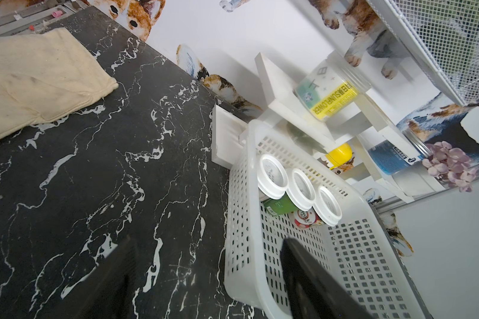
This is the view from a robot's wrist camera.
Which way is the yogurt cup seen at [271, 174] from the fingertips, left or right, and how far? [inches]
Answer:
4 in right
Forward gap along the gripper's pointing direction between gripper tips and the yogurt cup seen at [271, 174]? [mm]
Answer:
approximately 208 mm
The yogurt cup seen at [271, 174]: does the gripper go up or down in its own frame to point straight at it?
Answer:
down
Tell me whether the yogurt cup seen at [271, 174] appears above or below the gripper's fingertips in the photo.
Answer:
above
